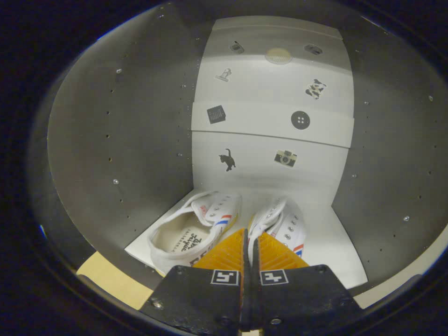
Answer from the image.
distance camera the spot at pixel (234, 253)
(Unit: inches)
Approx. 3.9 inches
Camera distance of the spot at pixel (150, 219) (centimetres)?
Approx. 22.8 centimetres
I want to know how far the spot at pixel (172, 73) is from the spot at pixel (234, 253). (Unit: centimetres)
Approx. 31.4 centimetres
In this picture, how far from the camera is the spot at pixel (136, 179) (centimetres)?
Approx. 20.0 centimetres
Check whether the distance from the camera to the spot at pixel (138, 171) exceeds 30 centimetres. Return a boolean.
False
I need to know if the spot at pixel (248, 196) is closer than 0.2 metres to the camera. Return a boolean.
False
